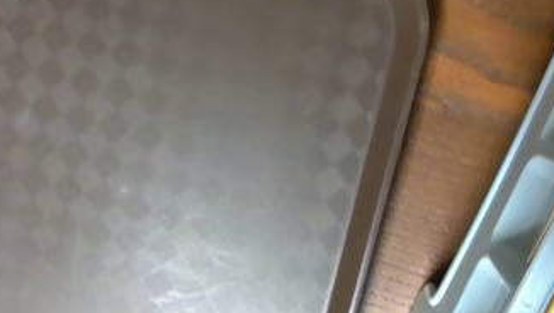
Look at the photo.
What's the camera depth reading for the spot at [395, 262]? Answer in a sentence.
Seen from the camera, the spot at [395, 262] lies at a depth of 25.5 centimetres.
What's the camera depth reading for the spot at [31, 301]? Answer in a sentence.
Seen from the camera, the spot at [31, 301] lies at a depth of 29.6 centimetres.
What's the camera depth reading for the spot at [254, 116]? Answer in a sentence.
Seen from the camera, the spot at [254, 116] lies at a depth of 25.9 centimetres.
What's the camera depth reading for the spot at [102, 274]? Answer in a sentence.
Seen from the camera, the spot at [102, 274] lies at a depth of 28.6 centimetres.
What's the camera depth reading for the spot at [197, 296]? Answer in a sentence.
Seen from the camera, the spot at [197, 296] lies at a depth of 27.6 centimetres.
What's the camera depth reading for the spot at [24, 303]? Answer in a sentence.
Seen from the camera, the spot at [24, 303] lies at a depth of 29.7 centimetres.
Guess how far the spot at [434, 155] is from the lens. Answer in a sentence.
The spot at [434, 155] is at a depth of 24.6 centimetres.
